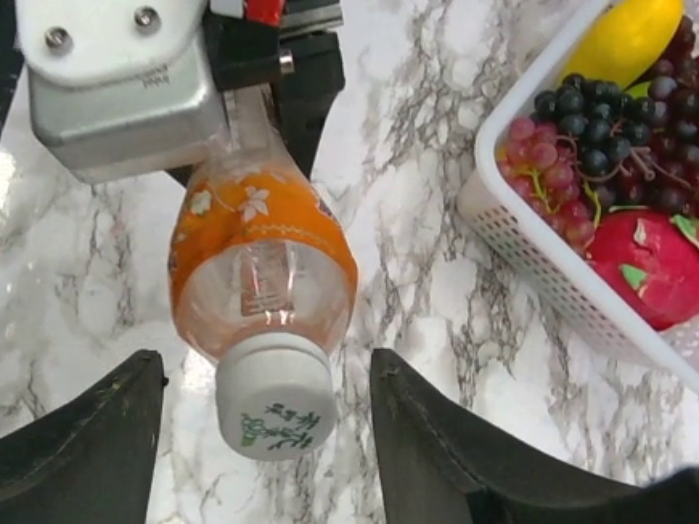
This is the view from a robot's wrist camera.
The camera is separated from point [531, 429] by 51.7 cm.
Seen from the camera, point [613, 131] lies further off than point [299, 58] by about 29.8 cm.
The distance between the lens and point [502, 163] is 48.2 cm.
Comparing point [105, 63] with point [627, 163], the nearer to the camera is point [105, 63].
The photo places point [402, 446] at a depth of 10.6 cm.
Straight-line distance, point [105, 63] to point [402, 446]: 10.0 cm.
